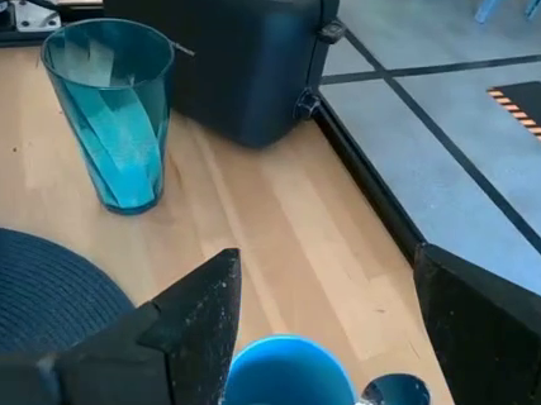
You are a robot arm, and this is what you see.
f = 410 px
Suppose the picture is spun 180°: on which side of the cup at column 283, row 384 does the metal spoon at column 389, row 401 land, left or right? left
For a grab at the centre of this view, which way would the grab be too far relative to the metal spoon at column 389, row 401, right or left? left
